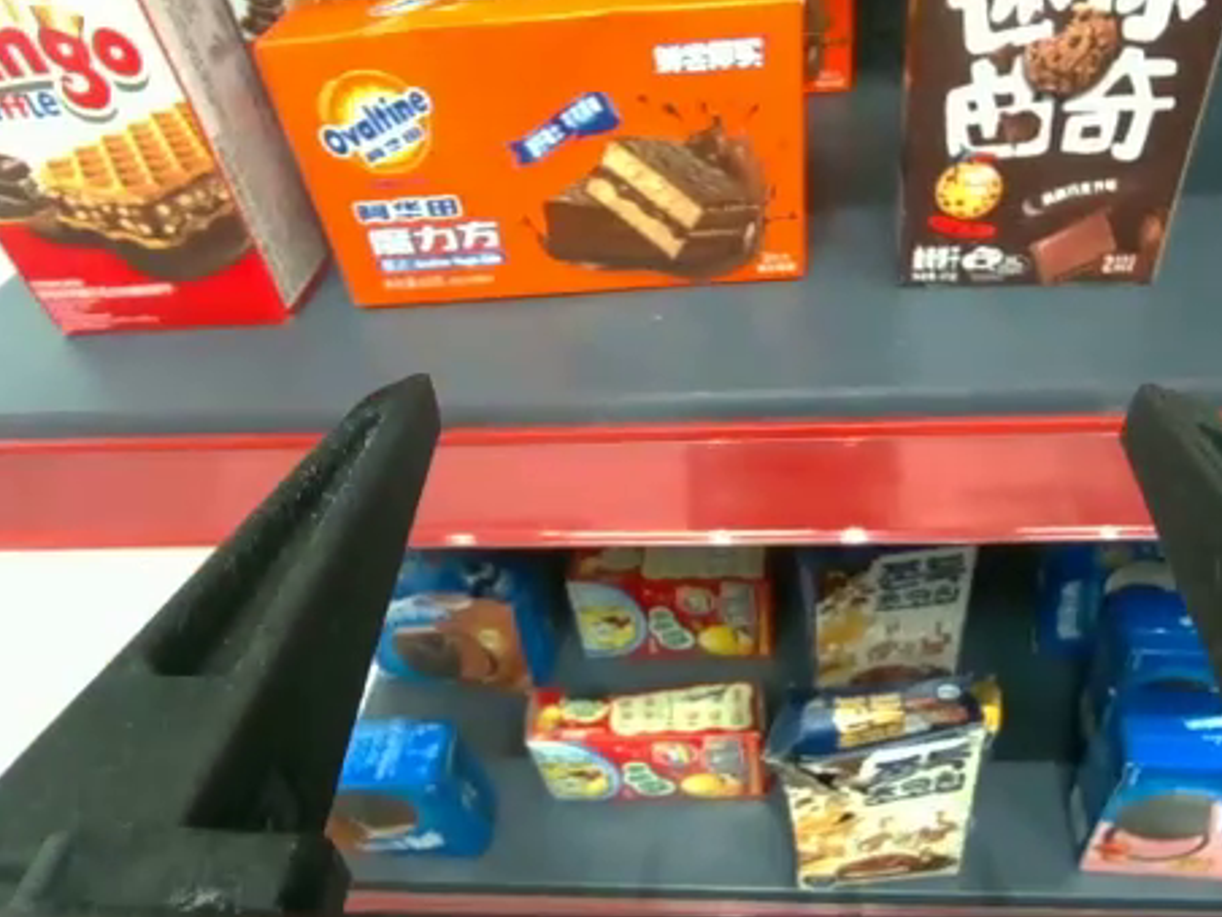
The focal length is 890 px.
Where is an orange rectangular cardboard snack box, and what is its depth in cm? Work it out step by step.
Position in the image: (533, 125)
Endpoints: (295, 156), (807, 122)
Size in the image = sqrt((807 - 295)^2 + (156 - 122)^2) = 513 px
Physical size: about 17.5 cm
Distance from the camera = focal length * physical size / size in the image = 890 * 17.5 / 513 = 30.4 cm
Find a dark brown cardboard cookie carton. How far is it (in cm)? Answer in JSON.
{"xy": [1066, 112], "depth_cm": 27.8}
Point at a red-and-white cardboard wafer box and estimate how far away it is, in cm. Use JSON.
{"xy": [90, 139], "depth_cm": 29.9}
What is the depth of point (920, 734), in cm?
47.4
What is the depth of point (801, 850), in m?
0.53
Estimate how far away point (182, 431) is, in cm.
32.0
